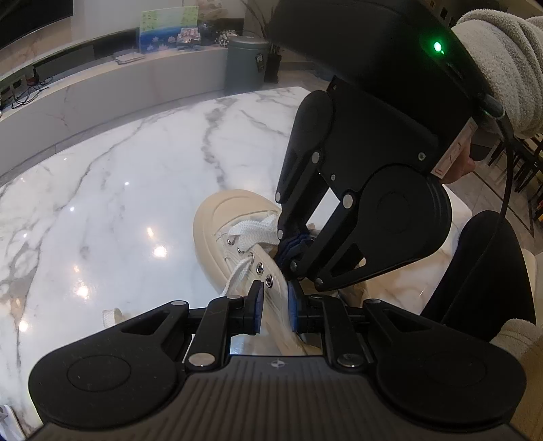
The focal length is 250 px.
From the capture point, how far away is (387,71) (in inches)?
1.98

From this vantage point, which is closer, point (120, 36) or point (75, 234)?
point (75, 234)

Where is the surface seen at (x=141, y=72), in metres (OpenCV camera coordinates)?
(-0.736, -0.838, 1.048)

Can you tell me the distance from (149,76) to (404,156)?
149.5cm

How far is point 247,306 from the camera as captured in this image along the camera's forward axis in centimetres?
11.5

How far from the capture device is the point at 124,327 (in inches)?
2.74

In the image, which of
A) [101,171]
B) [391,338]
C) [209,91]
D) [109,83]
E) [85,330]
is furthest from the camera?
[209,91]

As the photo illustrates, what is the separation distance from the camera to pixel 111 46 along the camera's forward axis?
1.006 metres

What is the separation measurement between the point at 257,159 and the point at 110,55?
1.536 metres

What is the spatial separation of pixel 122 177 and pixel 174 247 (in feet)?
0.533

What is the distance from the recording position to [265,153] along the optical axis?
0.412 m

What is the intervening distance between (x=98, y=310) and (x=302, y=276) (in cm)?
21.6

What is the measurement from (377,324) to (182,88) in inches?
63.15

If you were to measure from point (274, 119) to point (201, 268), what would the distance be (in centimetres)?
36.4

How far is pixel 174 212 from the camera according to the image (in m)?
0.305

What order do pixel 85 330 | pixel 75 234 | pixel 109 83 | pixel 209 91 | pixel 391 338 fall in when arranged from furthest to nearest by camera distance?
pixel 209 91, pixel 109 83, pixel 75 234, pixel 85 330, pixel 391 338

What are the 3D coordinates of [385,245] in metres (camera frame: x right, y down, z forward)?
(0.047, 0.008, 0.102)

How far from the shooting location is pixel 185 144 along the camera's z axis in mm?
399

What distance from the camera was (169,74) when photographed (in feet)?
3.839

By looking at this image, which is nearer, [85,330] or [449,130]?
[449,130]

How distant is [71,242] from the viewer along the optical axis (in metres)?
0.245

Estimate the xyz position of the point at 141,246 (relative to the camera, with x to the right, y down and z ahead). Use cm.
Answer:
(-15.7, 2.4, 26.5)
